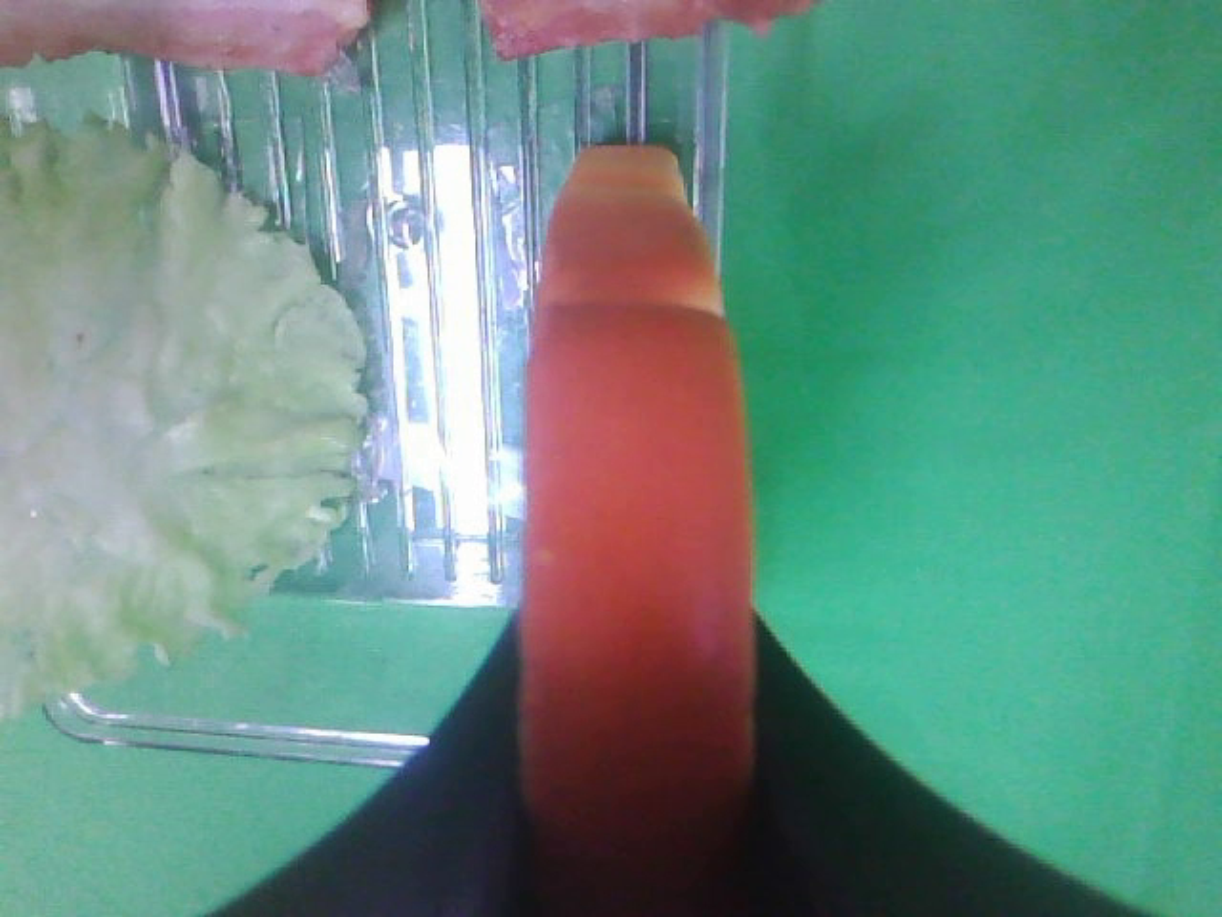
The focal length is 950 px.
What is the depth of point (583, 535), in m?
0.07
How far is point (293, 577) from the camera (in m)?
0.24
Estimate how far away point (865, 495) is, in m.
0.22
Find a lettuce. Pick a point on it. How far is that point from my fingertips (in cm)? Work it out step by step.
Where the fingertips would meet: pixel (612, 673), depth: about 12.0 cm
Lettuce: pixel (153, 383), depth: about 20.0 cm
Forward = object depth - fingertip depth = 20.0 - 12.0 = 8.0 cm
Right of the fingertips: about -9.5 cm
Down from the fingertips: about -4.0 cm
Straight-line distance = sqrt(forward^2 + right^2 + down^2) = sqrt(8.0^2 + (-9.5)^2 + (-4.0)^2) = 13.0 cm
